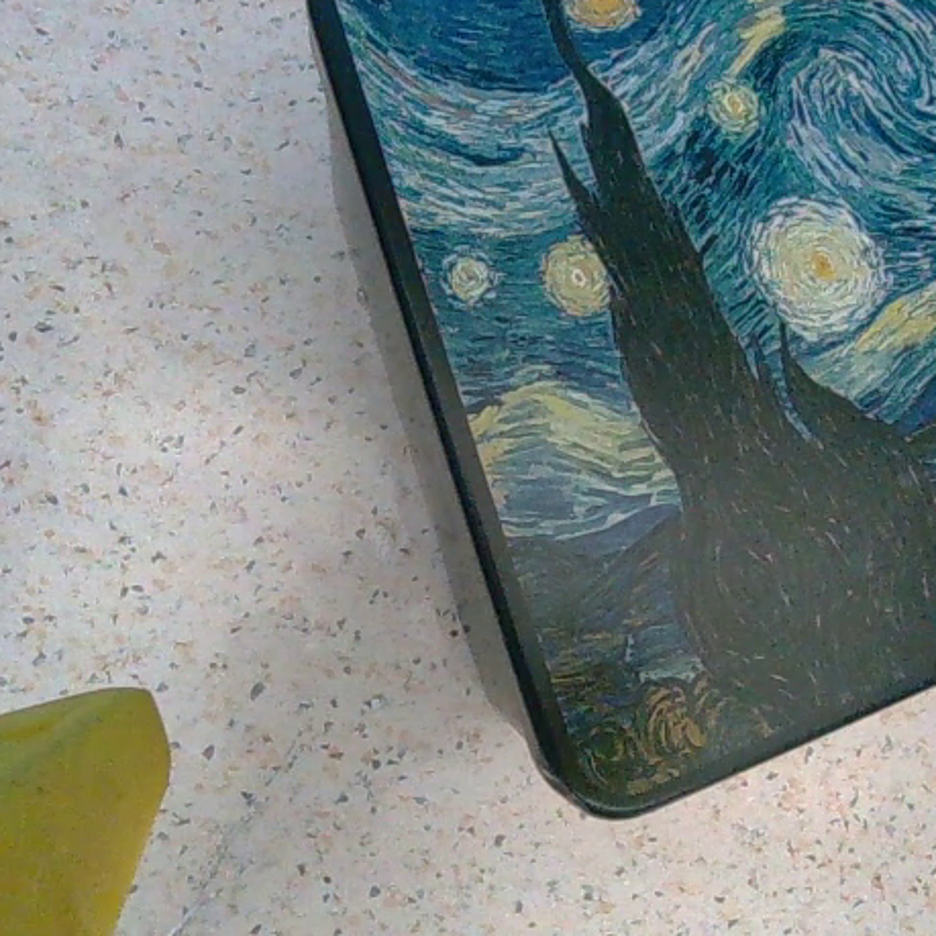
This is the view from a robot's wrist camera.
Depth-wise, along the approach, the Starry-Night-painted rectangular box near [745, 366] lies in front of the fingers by 8.4 cm.
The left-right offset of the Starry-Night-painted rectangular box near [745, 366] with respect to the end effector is 3.8 cm right.
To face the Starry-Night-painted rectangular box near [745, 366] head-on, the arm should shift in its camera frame up.
